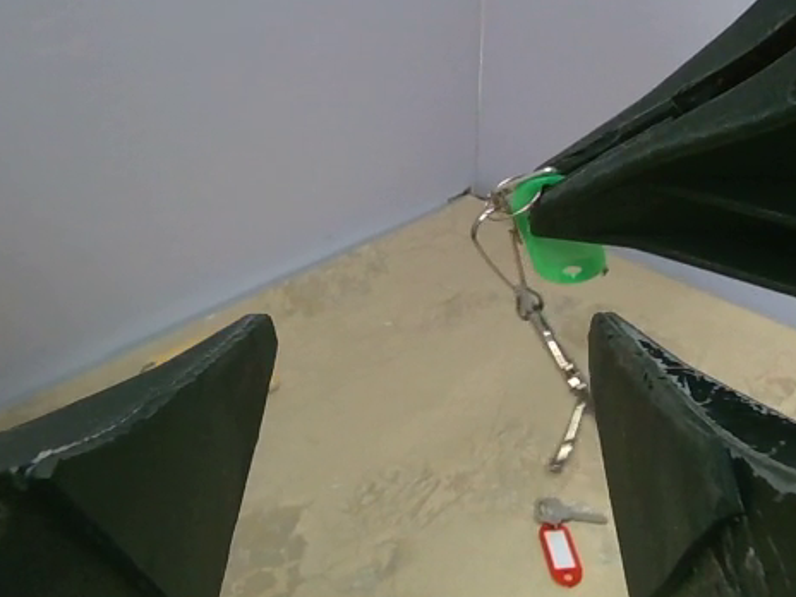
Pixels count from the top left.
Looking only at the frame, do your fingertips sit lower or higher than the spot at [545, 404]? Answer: Higher
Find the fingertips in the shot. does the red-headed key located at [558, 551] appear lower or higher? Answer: Lower
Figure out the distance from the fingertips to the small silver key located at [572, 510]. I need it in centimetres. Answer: 40.4 centimeters
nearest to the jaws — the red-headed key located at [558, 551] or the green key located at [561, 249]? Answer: The green key
